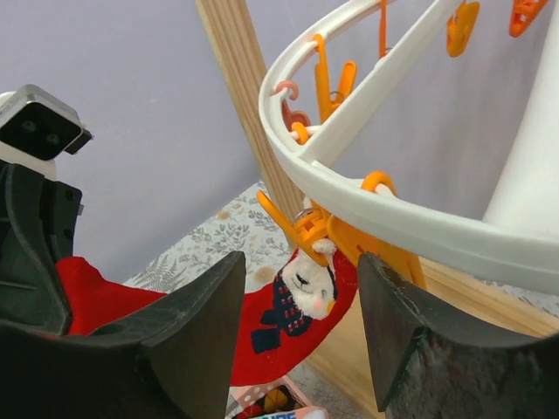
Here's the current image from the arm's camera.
### Compared to the point at (487, 185), how much farther from the lens is the point at (84, 96)?
A) 290 mm
B) 545 mm
C) 154 mm
C

### Compared to the point at (59, 285), how much farther from the lens is the point at (113, 36)?
A) 684 mm
B) 299 mm
C) 452 mm
C

### Compared to the point at (547, 301), how much farther from the lens is the point at (125, 73)?
A) 108 mm
B) 202 mm
B

### How much distance separates the camera from the point at (272, 336)?
A) 112 mm
B) 80 mm
C) 220 mm
D) 157 mm
C

### Please compute the straight-line distance between the point at (547, 301) and the point at (487, 185).
A) 79 mm
B) 288 mm
C) 187 mm
D) 122 mm
C

### Roughly how far is the point at (84, 96) from the point at (125, 73) in the actual scene?
A) 84 mm
B) 45 mm
A

